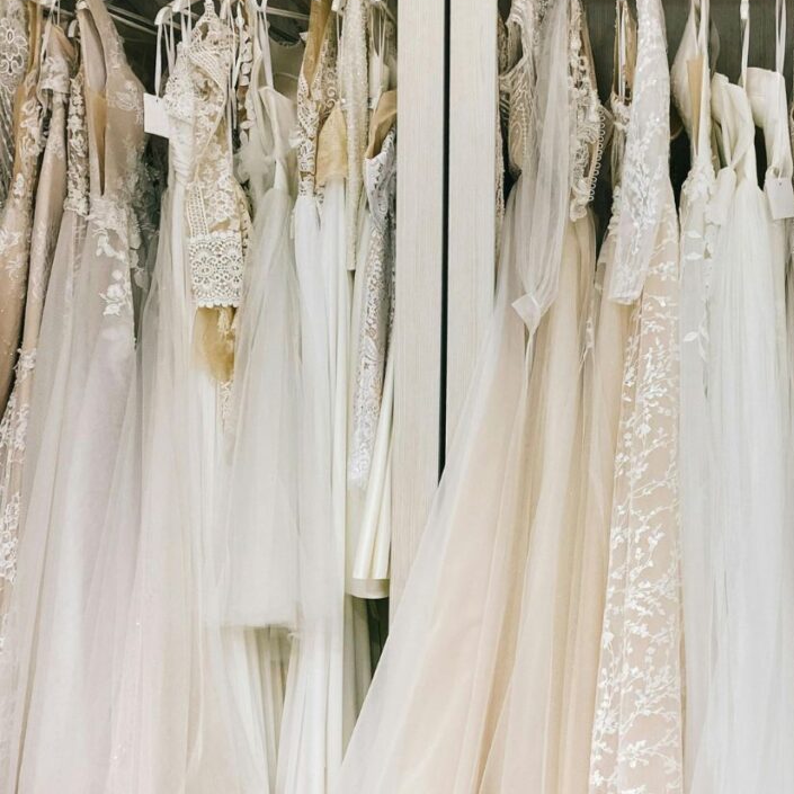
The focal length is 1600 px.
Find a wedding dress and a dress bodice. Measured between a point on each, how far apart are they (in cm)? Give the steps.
Wedding dress: at (693, 365), depth: about 251.1 cm
Dress bodice: at (208, 163), depth: about 263.8 cm
Offset across the image: about 85.7 cm
Depth offset = 263.8 - 251.1 = 12.7 cm
Distance = sqrt(offset across the image^2 + depth offset^2) = sqrt(85.7^2 + 12.7^2) = 86.6 cm
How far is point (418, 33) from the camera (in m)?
2.606
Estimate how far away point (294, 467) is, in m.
2.582
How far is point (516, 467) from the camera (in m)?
2.551
